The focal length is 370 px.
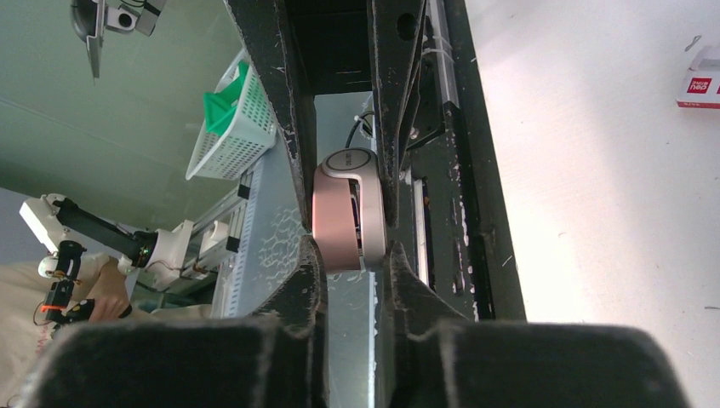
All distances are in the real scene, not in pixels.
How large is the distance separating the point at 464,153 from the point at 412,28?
27.5 centimetres

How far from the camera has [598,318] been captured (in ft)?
0.80

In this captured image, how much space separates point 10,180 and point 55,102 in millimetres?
502

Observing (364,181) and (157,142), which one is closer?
(364,181)

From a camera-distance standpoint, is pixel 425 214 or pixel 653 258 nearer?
pixel 653 258

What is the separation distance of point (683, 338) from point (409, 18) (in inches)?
9.29

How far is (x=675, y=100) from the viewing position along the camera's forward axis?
0.25m

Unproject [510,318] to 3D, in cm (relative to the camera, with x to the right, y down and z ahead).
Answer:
(12.0, 9.1, 28.9)

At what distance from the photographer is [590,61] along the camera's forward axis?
31.3 cm

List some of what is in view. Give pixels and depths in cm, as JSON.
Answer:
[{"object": "staples", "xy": [700, 80], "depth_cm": 23.4}]

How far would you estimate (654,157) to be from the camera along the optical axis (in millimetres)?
251

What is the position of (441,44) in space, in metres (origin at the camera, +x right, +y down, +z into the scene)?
(0.105, -0.206, 0.471)

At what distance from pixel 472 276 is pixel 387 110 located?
22.6 cm

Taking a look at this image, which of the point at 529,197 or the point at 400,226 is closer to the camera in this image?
the point at 529,197

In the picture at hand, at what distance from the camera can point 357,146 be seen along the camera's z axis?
53.4 centimetres

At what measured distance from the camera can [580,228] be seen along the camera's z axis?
0.27 meters

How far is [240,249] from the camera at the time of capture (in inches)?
28.25

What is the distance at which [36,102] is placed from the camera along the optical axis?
4.147 ft
